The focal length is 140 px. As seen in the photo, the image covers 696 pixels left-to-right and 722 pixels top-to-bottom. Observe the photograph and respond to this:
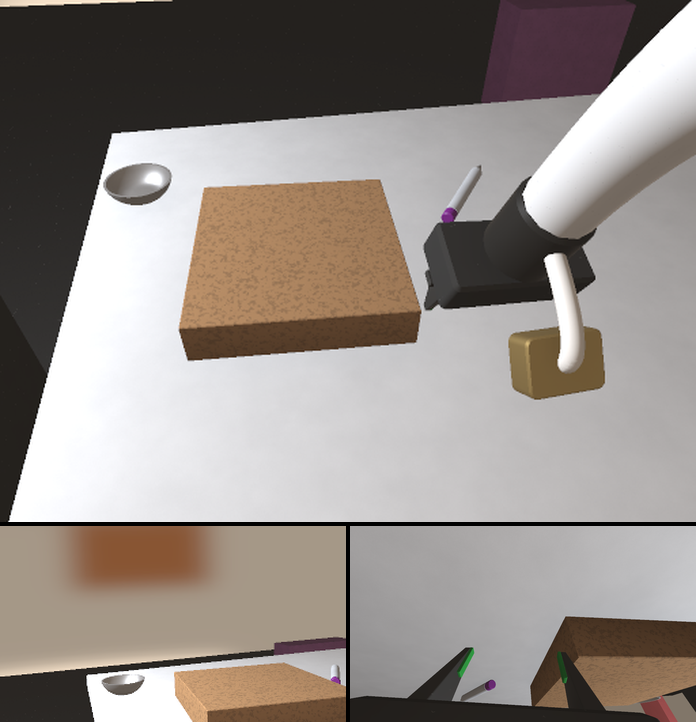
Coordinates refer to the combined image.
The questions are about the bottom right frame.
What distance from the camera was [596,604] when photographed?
130 millimetres

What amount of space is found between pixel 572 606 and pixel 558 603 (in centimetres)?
1.4

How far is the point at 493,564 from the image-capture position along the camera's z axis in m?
0.096

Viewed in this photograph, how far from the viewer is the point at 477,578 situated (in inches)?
4.08

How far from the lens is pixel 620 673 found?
0.148 metres

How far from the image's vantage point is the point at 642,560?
9.9cm

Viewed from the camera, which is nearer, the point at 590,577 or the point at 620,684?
the point at 590,577

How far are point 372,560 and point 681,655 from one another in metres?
0.244

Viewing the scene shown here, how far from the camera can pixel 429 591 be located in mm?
110

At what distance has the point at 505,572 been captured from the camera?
0.101 metres

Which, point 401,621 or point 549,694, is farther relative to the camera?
point 549,694

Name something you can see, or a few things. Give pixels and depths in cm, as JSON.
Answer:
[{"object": "box", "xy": [619, 660], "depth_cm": 12.1}, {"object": "marker", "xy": [478, 691], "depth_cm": 27.9}]

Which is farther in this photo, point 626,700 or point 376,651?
point 626,700

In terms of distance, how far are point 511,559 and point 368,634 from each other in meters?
0.168

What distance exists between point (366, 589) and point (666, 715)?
7.109ft

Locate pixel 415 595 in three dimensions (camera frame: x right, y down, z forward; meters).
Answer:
(-0.084, -0.022, 0.113)

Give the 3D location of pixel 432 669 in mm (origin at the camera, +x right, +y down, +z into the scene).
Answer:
(-139, 70, 221)

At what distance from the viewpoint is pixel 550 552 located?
92 mm
